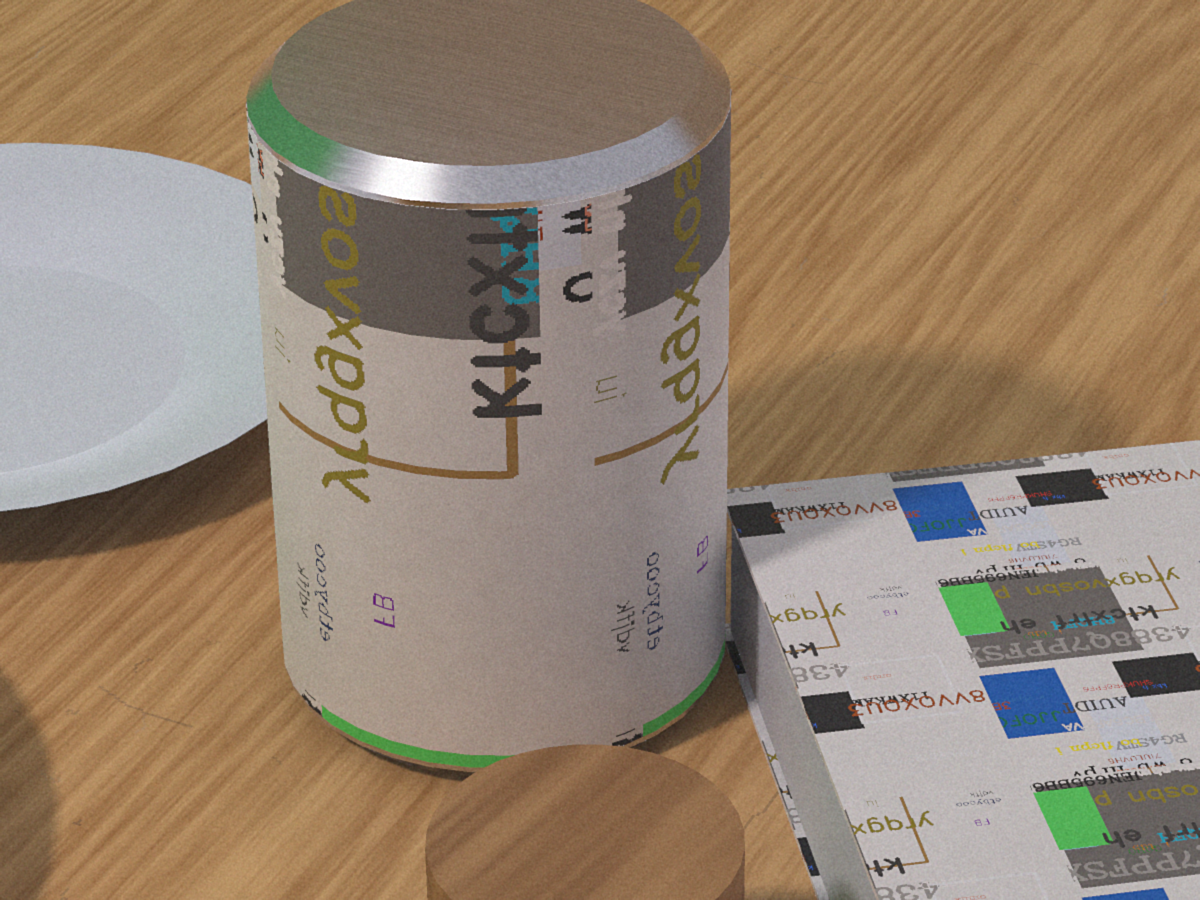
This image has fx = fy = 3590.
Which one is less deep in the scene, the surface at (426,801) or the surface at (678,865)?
The surface at (678,865).
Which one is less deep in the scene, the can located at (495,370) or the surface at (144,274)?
The can located at (495,370).
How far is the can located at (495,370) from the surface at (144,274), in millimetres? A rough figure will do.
Around 192 millimetres.
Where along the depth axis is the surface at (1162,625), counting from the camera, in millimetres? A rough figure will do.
Around 561 millimetres.
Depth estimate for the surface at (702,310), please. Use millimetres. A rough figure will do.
Around 547 millimetres.
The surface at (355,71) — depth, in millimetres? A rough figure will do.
Around 545 millimetres.
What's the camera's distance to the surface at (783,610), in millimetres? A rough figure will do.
Around 565 millimetres.
